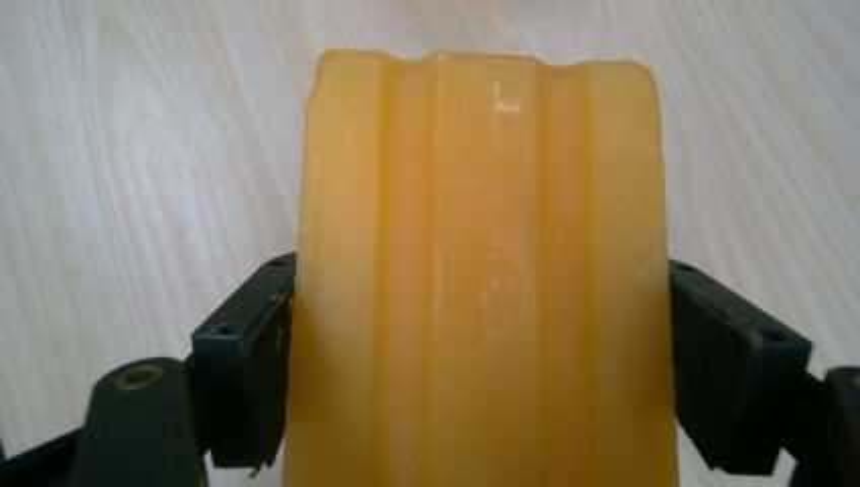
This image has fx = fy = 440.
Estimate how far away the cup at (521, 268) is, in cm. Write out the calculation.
Physical size ≈ 6.7 cm
Endpoints: (297, 268), (668, 268)
Apparent size = 668 − 297 = 371 px
Distance from the camera = focal length × physical size ÷ apparent size = 440 × 6.7 ÷ 371 = 7.9 cm
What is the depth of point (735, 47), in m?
0.192
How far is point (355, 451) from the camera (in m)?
0.075
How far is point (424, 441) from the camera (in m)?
0.074
